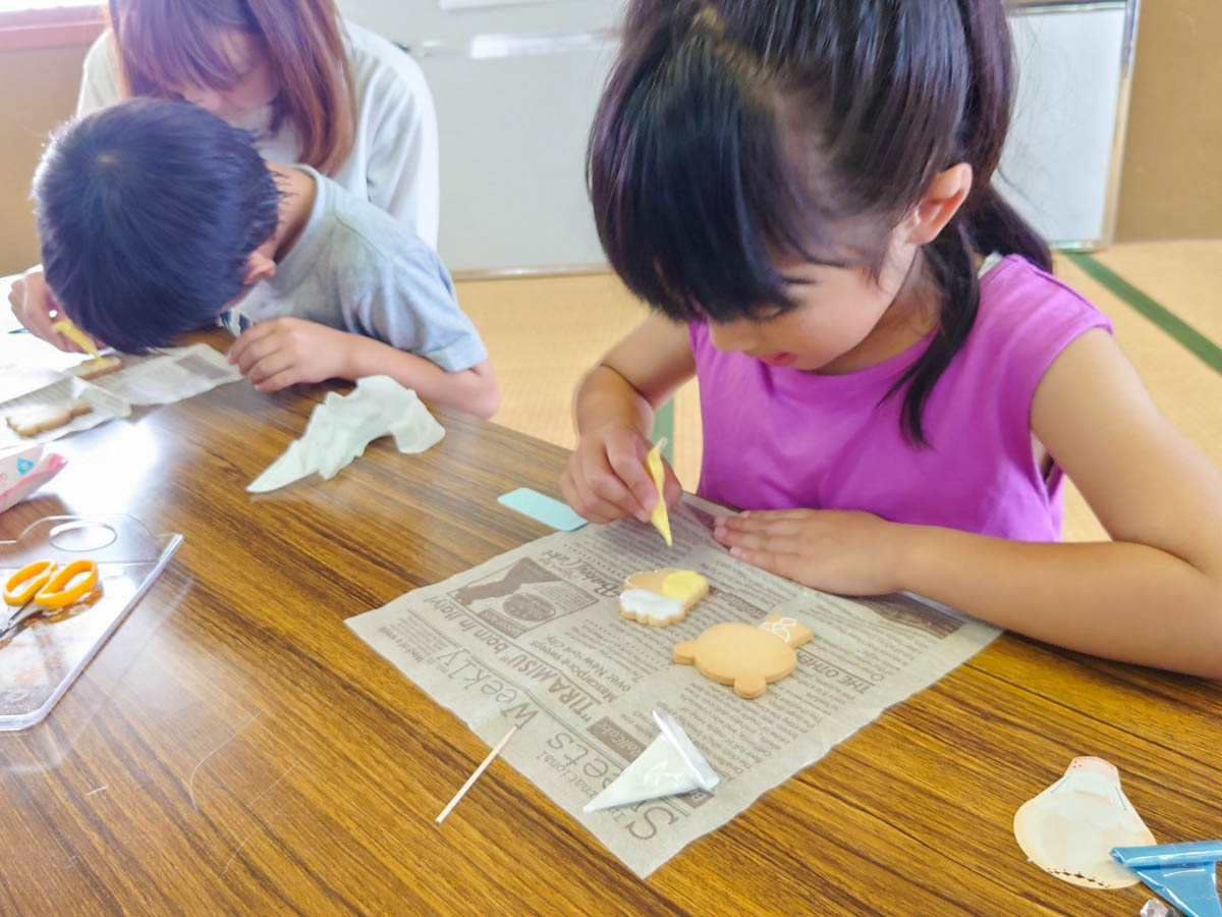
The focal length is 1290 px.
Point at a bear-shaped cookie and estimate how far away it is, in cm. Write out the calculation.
Pixel: (745, 653)
Edges: (676, 661), (813, 635)
Size in the image = √((813 − 676)² + (661 − 635)²) = 139 px
Real size ≈ 6.8 cm
Distance = focal length × real size ÷ size in the image = 1290 × 6.8 ÷ 139 = 63.1 cm
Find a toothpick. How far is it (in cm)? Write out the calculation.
Pixel: (476, 774)
Edges: (438, 823), (515, 725)
Size in the image = √((515 − 438)² + (823 − 725)²) = 125 px
Real size ≈ 5.5 cm
Distance = focal length × real size ÷ size in the image = 1290 × 5.5 ÷ 125 = 56.8 cm
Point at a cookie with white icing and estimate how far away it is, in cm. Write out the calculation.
Pixel: (661, 595)
Edges: (619, 605), (708, 586)
Size in the image = √((708 − 619)² + (605 − 586)²) = 91 px
Real size ≈ 4.7 cm
Distance = focal length × real size ÷ size in the image = 1290 × 4.7 ÷ 91 = 66.6 cm
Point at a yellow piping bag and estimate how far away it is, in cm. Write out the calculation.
Pixel: (661, 489)
Edges: (658, 440), (667, 544)
Size in the image = √((667 − 658)² + (544 − 440)²) = 104 px
Real size ≈ 6.2 cm
Distance = focal length × real size ÷ size in the image = 1290 × 6.2 ÷ 104 = 76.9 cm
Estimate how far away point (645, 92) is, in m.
0.627
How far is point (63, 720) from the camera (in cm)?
62.8
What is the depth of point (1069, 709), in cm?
59.2
